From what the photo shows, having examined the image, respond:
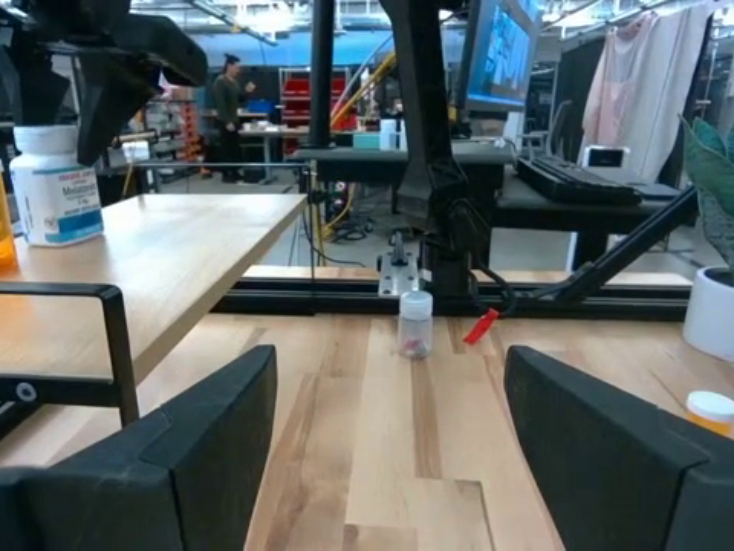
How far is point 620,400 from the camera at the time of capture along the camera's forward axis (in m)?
0.078

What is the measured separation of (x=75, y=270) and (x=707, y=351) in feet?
1.874

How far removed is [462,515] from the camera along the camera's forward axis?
0.308m

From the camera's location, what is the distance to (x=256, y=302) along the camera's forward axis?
23.72 inches

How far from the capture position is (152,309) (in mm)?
240

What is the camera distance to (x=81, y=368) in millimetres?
182

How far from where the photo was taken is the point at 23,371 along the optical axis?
0.180m

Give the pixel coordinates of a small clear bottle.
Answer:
(416,325)

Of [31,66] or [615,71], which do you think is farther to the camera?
[615,71]

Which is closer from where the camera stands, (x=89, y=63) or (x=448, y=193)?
(x=89, y=63)

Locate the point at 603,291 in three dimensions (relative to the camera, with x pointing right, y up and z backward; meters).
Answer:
(0.289, -0.020, -0.618)

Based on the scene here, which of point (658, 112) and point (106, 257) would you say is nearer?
point (106, 257)

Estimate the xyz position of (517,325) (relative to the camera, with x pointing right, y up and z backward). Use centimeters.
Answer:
(17.0, -5.7, -57.0)

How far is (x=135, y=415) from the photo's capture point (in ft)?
0.603

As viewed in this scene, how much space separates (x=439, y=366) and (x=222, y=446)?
1.397ft

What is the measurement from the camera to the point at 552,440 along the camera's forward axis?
8.7 cm

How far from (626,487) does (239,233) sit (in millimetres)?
354

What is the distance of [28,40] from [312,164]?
75.4cm
